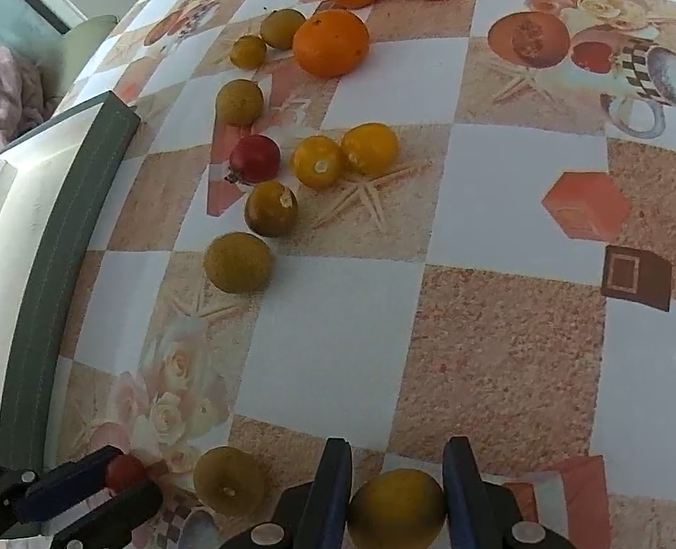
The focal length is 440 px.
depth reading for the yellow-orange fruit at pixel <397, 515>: 94 millimetres.
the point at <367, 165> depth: 168 millimetres.
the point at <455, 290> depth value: 144 millimetres.
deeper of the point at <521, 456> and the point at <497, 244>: The point at <497, 244>.
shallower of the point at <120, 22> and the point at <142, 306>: The point at <142, 306>.
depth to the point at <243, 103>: 211 millimetres.
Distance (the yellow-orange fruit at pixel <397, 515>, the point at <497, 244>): 96 millimetres.
